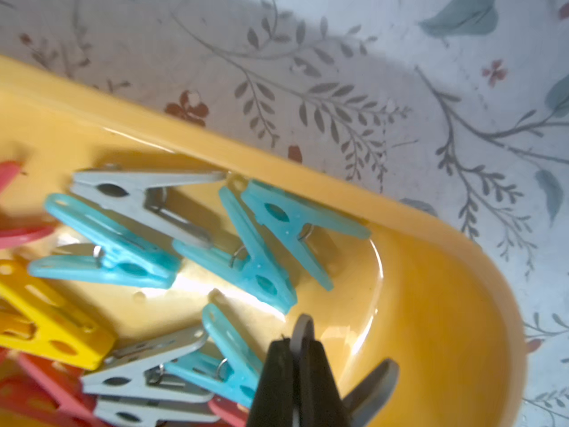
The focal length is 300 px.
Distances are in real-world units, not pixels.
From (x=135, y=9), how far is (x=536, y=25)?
167 millimetres

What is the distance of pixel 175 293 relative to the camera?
143 millimetres

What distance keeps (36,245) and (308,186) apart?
13.2 cm

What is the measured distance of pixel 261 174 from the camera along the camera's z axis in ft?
0.21

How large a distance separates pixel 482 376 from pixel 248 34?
13.8 cm

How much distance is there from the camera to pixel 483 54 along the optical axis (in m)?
0.12

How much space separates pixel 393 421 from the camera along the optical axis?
5.05 inches

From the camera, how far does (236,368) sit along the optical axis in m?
0.14

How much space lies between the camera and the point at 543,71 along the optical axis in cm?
12.4

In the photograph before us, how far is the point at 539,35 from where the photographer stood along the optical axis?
0.12 metres

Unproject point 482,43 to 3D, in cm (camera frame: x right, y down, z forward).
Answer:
(8.5, -6.8, 12.1)

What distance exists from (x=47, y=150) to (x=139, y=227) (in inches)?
1.80

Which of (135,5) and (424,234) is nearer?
(424,234)

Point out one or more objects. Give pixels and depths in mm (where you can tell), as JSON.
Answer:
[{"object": "tabletop", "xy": [567, 111], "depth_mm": 129}, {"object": "grey clothespin", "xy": [376, 381]}, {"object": "storage box", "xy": [451, 298]}]

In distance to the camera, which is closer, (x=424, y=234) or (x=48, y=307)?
(x=424, y=234)

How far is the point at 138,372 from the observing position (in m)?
0.14

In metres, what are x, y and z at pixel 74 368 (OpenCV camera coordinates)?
(-0.095, 0.064, 0.145)

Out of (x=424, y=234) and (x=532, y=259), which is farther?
(x=532, y=259)
